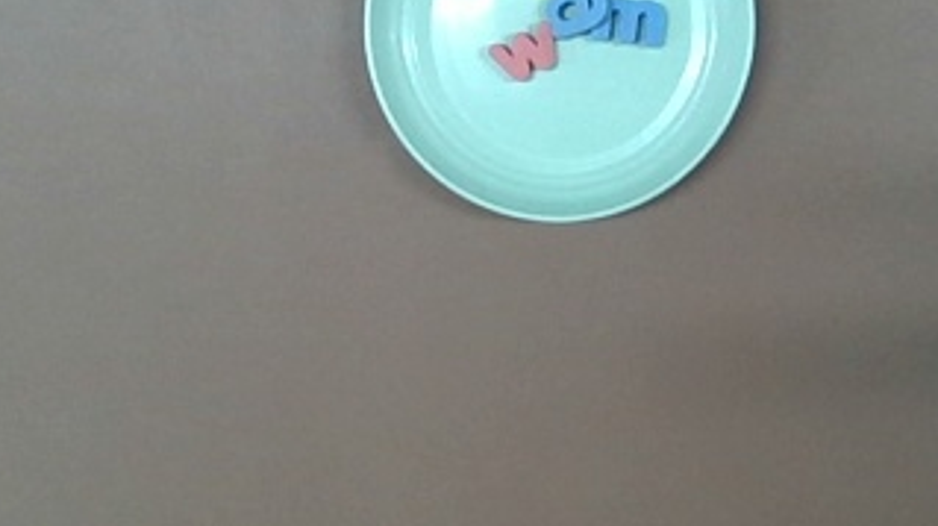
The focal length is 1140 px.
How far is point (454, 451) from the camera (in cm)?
64.5
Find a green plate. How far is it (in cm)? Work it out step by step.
Location: (571, 121)
Edges: (366, 24), (754, 24)
Span in pixels = 754 - 366 = 388 px
Actual span ≈ 19.9 cm
Distance from the camera = focal length * actual span / span in pixels = 1140 * 19.9 / 388 = 58.5 cm
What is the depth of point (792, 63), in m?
0.606
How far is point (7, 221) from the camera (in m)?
0.634
